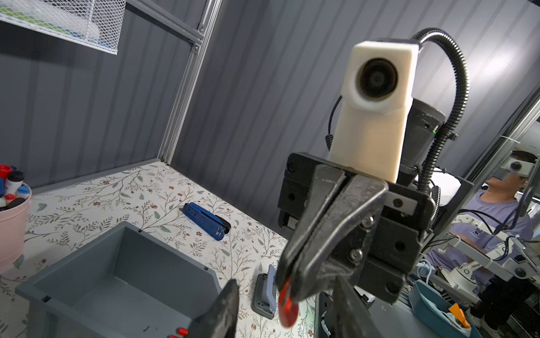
depth at the surface at column 189, row 136 (inches):
35.0
the surface at column 91, row 100 camera range (inches):
21.7
lens-to-surface at column 411, row 319 distance (inches):
28.3
camera range gap the surface at column 177, row 46 over the surface at column 385, row 111 (inches):
23.1
range offset the surface at column 439, row 285 behind the surface at column 113, row 74 (inches):
19.3
the surface at column 113, row 74–the surface at column 189, row 136 distance (inches):
13.6
measured distance the surface at column 411, row 319 to the surface at column 385, row 111 (inches):
35.9
